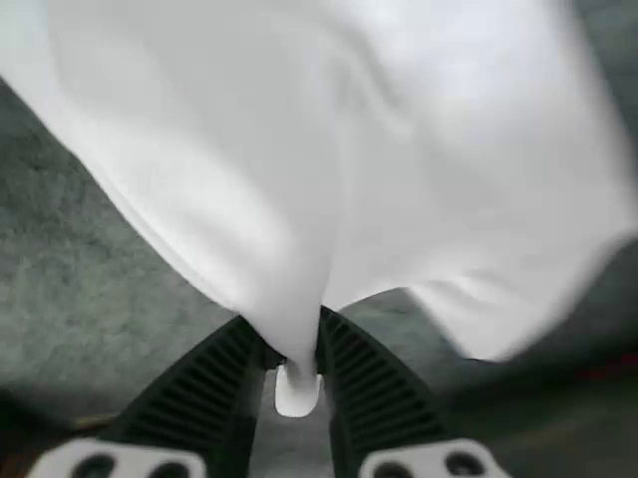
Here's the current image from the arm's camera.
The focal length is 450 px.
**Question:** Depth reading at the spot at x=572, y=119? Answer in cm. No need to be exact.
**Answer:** 15 centimetres

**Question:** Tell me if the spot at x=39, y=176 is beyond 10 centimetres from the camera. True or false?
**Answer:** true

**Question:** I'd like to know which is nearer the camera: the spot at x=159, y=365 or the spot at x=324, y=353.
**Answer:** the spot at x=324, y=353

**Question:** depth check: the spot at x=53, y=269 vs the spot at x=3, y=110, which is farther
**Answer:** the spot at x=53, y=269

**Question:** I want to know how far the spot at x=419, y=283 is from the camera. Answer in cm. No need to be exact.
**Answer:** 19 centimetres

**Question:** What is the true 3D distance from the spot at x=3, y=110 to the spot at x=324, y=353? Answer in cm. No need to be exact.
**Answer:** 15 centimetres

